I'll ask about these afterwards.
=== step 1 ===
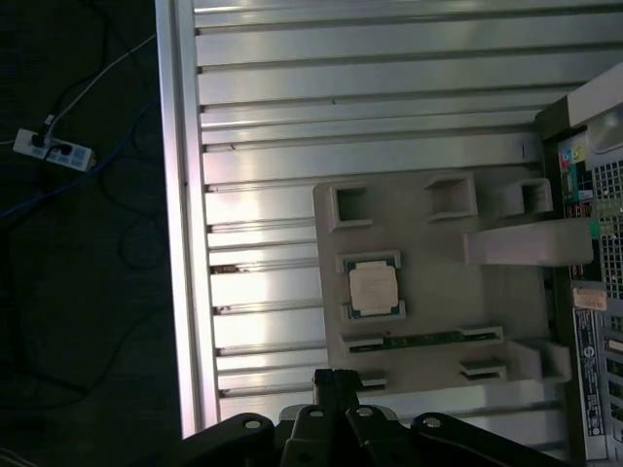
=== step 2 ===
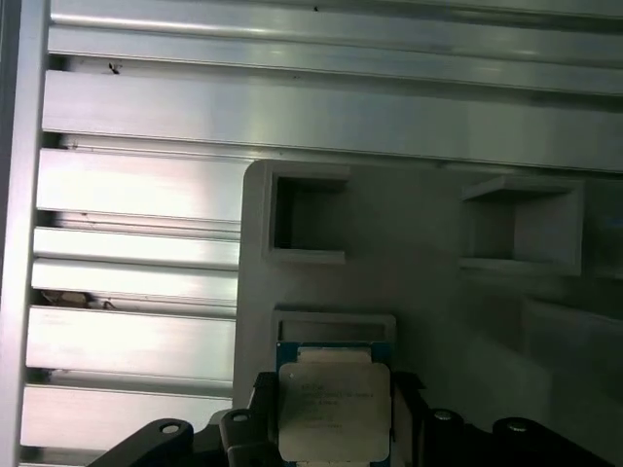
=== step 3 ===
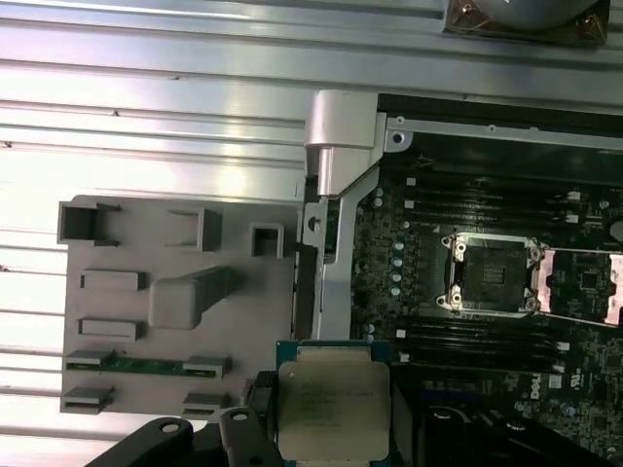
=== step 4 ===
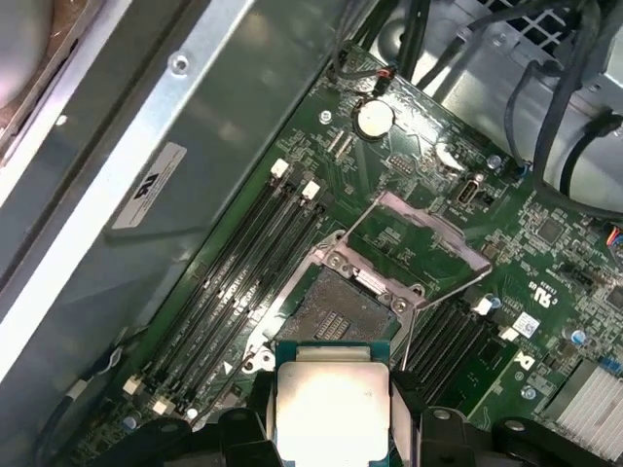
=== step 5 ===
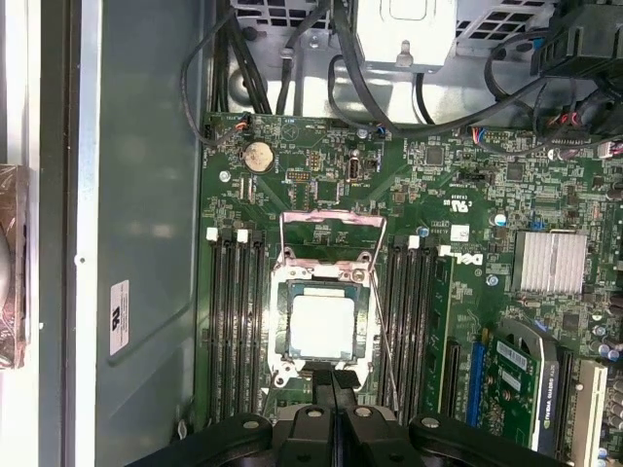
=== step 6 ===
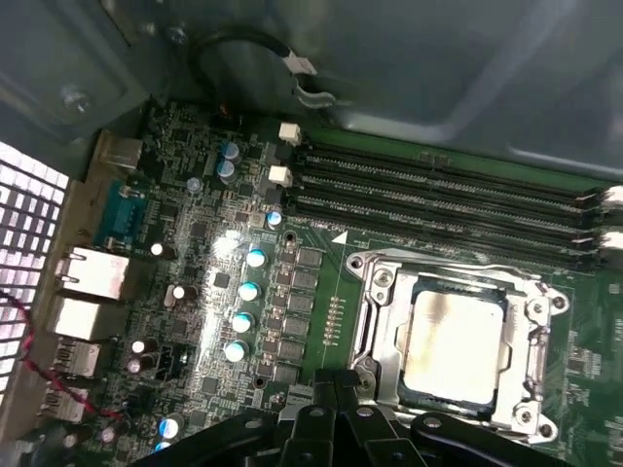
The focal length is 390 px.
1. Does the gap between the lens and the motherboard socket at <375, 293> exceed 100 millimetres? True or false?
True
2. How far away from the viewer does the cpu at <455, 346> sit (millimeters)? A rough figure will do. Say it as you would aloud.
One hundred sixty-six millimetres
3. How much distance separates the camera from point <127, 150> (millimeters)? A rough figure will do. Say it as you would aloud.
One hundred sixty-two millimetres
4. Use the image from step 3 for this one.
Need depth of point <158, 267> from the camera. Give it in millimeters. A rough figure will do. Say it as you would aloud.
Three hundred sixty-seven millimetres
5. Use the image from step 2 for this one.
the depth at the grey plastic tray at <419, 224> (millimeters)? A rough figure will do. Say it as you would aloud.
One hundred eighty-eight millimetres
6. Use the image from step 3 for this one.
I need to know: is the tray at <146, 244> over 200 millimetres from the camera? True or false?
True
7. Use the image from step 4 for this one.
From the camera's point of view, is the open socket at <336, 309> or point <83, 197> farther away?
The open socket at <336, 309>
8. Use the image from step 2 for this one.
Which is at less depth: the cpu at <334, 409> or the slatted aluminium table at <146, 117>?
The cpu
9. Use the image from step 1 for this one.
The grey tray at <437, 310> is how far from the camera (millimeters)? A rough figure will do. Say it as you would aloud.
Three hundred seventy millimetres
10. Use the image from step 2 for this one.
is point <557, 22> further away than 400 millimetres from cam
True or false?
False
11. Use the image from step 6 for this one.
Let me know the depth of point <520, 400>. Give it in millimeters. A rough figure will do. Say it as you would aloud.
One hundred sixty-five millimetres
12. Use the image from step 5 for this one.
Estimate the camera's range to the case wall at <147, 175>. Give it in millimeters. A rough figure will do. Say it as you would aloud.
One hundred eighty-eight millimetres
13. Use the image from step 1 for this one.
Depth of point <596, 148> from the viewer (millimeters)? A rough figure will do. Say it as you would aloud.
Three hundred twenty-two millimetres
